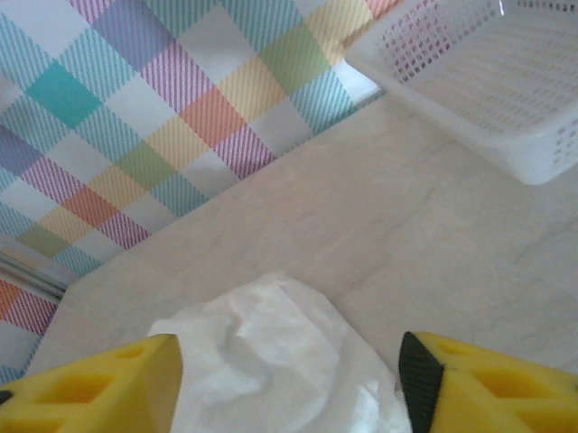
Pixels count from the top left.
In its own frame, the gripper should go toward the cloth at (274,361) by 0.013m left and 0.205m down.
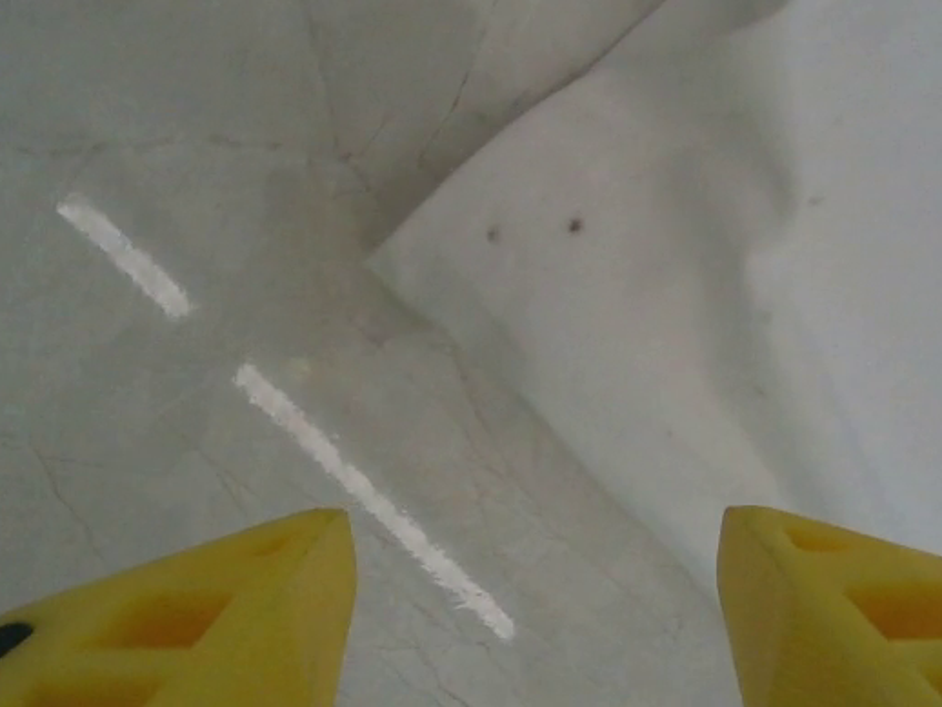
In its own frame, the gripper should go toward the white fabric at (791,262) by 0.056m right and 0.008m up.
